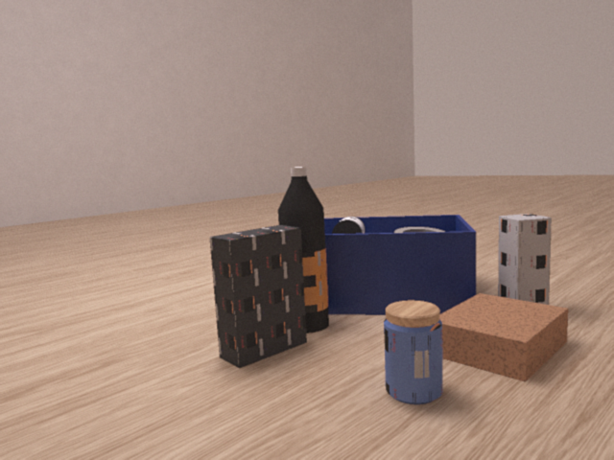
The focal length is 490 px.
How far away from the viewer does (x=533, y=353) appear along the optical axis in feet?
2.308

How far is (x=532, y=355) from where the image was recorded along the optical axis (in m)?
0.701

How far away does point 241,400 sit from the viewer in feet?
2.226

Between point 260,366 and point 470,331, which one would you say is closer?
point 470,331

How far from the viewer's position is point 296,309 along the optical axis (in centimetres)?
84.9

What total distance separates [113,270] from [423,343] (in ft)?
3.920

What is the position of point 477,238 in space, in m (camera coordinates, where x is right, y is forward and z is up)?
(0.623, 1.774, -0.030)

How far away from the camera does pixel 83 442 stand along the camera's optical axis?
1.951 feet

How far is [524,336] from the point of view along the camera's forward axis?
0.698 m

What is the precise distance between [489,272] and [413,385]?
29.36 inches

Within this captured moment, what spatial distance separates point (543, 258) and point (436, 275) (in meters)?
0.200

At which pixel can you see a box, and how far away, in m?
(525,258), 0.913 m

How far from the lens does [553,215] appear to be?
7.333ft

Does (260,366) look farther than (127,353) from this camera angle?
No

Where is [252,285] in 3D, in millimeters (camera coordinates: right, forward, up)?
(-87, 782, -89)

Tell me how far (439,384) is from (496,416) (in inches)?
3.02

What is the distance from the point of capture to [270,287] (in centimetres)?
80.6

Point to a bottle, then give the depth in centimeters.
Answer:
(311, 222), 89.0 centimeters

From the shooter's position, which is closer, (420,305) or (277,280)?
(420,305)
